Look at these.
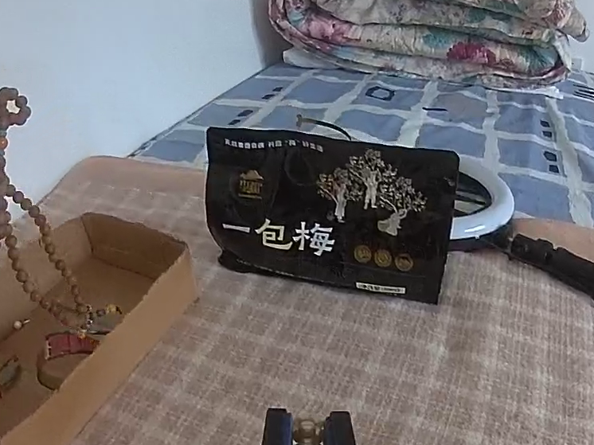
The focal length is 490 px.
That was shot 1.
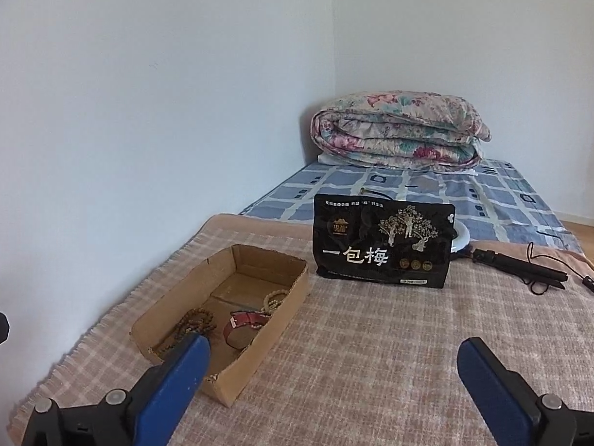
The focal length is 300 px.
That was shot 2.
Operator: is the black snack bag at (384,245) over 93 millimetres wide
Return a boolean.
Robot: true
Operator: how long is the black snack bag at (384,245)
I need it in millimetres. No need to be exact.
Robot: It's 239 millimetres long.
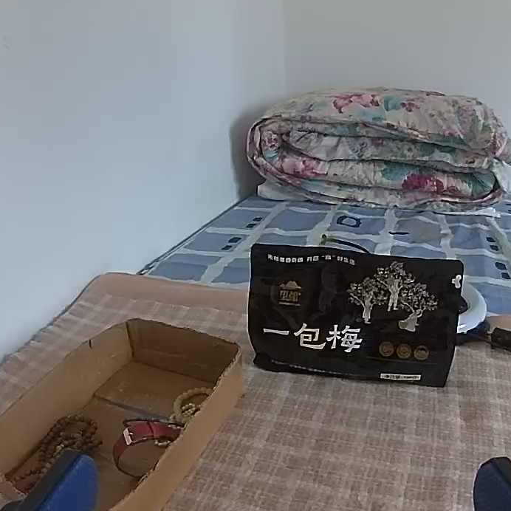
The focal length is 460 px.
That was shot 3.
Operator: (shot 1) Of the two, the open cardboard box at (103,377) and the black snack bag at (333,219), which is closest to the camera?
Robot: It looks like the open cardboard box is nearer.
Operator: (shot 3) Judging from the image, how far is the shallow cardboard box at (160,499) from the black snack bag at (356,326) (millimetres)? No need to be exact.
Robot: The distance is about 280 millimetres.
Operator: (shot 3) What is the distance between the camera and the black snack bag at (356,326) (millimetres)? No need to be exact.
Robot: The depth is 505 millimetres.
